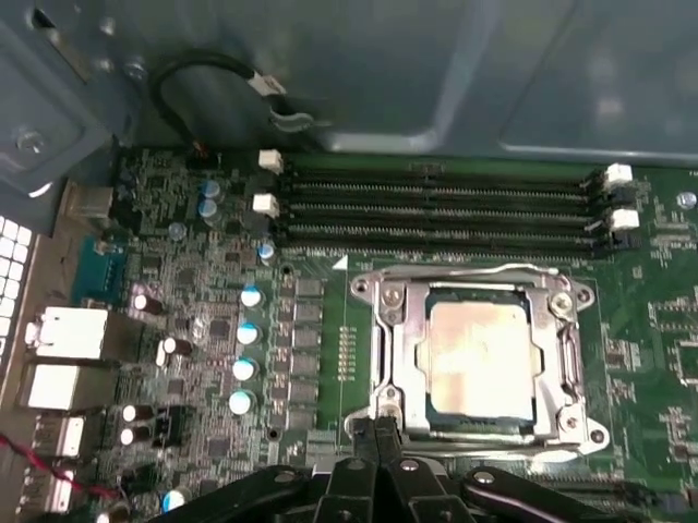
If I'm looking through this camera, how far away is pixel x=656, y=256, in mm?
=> 188
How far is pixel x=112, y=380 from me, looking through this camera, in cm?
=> 16.9
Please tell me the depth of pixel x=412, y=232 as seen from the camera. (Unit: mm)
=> 189
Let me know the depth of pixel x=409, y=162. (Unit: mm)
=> 198
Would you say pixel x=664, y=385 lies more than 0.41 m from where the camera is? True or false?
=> False
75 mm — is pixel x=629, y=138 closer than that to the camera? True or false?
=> False
